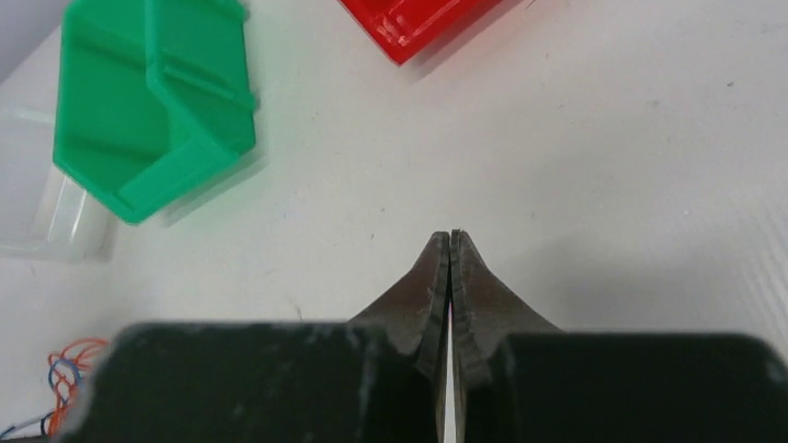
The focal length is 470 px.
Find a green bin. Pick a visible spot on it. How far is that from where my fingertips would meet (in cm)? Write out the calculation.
Where the fingertips would meet: at (445, 237), depth: about 14.9 cm
Green bin: at (143, 152), depth: about 38.2 cm
Ahead = object depth - fingertip depth = 38.2 - 14.9 = 23.3 cm
Right of the fingertips: about -24.7 cm
Down from the fingertips: about -4.1 cm
Distance = sqrt(ahead^2 + right^2 + down^2) = sqrt(23.3^2 + (-24.7)^2 + (-4.1)^2) = 34.2 cm
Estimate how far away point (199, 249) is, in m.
0.358
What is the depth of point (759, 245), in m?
0.184
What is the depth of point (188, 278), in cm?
35.6
